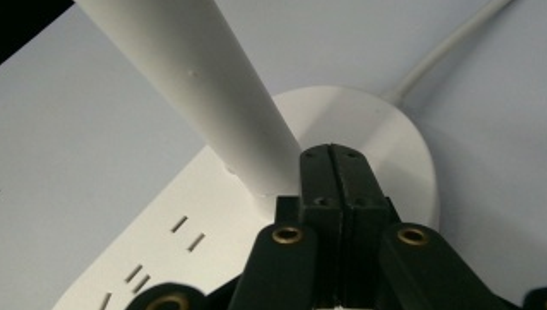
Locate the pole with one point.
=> [177, 52]
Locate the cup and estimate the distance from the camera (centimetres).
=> The camera can't see the cup from here.
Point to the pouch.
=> I can't find the pouch in this picture.
